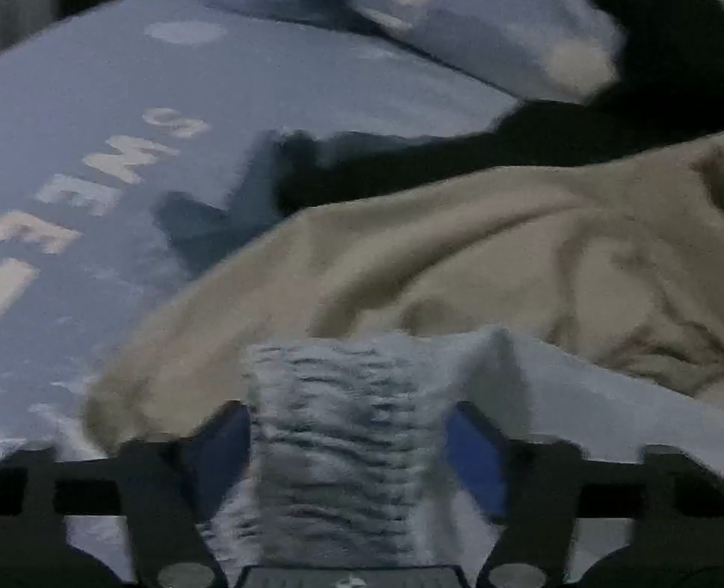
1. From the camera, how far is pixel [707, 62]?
Around 44.3 centimeters
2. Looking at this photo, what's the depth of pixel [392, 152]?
Around 35.6 centimeters
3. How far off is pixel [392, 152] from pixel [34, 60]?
Around 44.5 centimeters
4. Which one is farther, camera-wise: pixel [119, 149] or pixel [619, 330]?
Pixel [119, 149]
